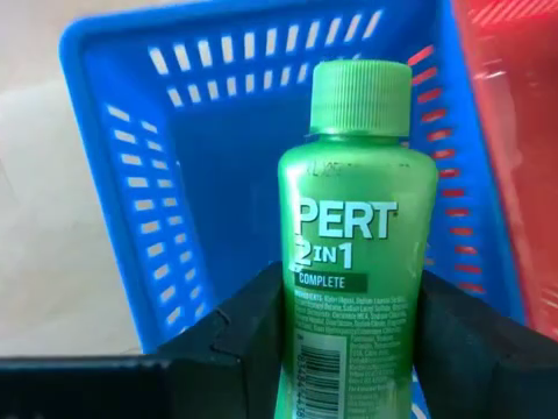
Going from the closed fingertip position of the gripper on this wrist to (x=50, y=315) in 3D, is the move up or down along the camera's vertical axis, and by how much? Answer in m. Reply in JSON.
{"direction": "down", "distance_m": 0.021}

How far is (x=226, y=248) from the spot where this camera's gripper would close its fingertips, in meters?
0.065

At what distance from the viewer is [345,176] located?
0.073 meters

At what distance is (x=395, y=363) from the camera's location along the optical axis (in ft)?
0.265

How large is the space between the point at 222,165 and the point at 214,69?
4.1 centimetres

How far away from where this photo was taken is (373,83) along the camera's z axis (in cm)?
7.5

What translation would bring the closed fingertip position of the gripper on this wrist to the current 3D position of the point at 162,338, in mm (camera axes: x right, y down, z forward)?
(-53, 17, 3)

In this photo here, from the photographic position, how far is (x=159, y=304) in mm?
117

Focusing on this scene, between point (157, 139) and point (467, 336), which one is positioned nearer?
point (467, 336)

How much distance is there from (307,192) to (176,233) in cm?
8.1

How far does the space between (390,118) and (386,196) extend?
0.055 ft

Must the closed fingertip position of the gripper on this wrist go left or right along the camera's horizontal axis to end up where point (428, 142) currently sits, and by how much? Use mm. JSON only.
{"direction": "right", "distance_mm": 36}

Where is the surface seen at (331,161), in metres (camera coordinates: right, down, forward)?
(0.011, -0.010, 0.074)

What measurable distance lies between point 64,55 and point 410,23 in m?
0.103

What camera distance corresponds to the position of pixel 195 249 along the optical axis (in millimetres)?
155

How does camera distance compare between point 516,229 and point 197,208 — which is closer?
point 516,229

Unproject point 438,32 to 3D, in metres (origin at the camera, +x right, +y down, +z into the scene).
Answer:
(0.050, -0.056, 0.114)

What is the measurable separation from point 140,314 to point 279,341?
0.042 metres

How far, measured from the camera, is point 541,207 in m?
0.174

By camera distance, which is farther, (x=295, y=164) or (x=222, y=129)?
(x=222, y=129)

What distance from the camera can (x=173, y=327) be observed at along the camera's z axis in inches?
4.90

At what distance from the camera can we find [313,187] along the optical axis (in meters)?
0.076

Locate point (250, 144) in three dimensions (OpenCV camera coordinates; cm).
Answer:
(-1.2, -2.7, 15.9)

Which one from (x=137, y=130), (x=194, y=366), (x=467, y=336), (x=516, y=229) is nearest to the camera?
(x=194, y=366)

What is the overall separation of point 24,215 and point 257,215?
0.290ft

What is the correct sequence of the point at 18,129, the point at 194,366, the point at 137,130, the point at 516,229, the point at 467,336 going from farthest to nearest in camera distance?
the point at 18,129, the point at 137,130, the point at 516,229, the point at 467,336, the point at 194,366

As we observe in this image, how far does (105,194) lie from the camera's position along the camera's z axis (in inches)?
4.04
